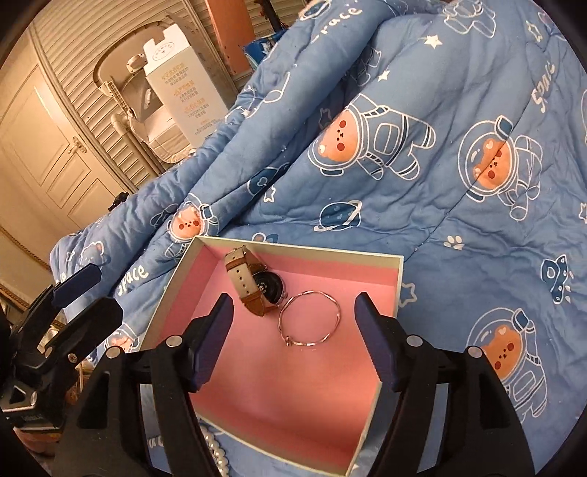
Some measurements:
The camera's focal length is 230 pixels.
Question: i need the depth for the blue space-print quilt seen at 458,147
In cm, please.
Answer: about 14.1 centimetres

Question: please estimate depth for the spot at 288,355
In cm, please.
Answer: about 16.9 centimetres

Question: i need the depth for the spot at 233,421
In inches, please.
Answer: about 5.5 inches

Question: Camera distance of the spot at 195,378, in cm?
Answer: about 6.0 centimetres

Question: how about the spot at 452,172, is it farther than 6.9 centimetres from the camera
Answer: yep

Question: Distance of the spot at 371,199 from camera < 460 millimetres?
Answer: yep

